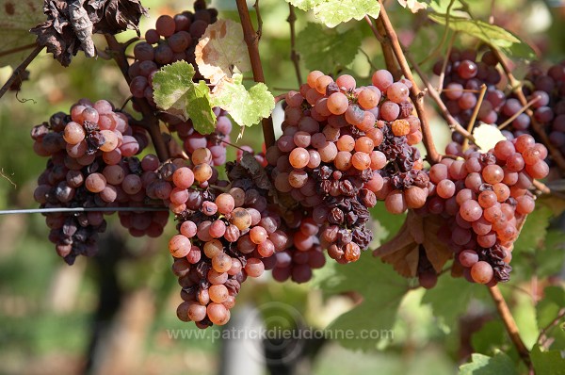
[request] Checking: how far is the yellowing leaf at pixel (x=221, y=51) from the green grape leaf at pixel (x=479, y=30), in millimeters?
[reply] 212 mm
[request] What's the actual width across the brown branch at pixel (x=139, y=102), in millimeters?
[reply] 8 mm
[request] need width of the yellowing leaf at pixel (x=221, y=51)
Answer in millimeters.
[reply] 45 mm
[request] teleop here, will the dried brown leaf at pixel (x=411, y=244) fit between the pads at 35 mm open? Write 1 for yes and 0 for no.
[reply] 0
[request] Okay, and how long is the grape bunch at pixel (x=343, y=160), in millimeters?
[reply] 142 mm
[request] Could a parallel gripper set to 230 mm close around the grape bunch at pixel (x=343, y=160)? Write 1 for yes and 0 for no.
[reply] 1
[request] distance from camera to the green grape leaf at pixel (x=479, y=30), in millimeters?
[reply] 786 mm
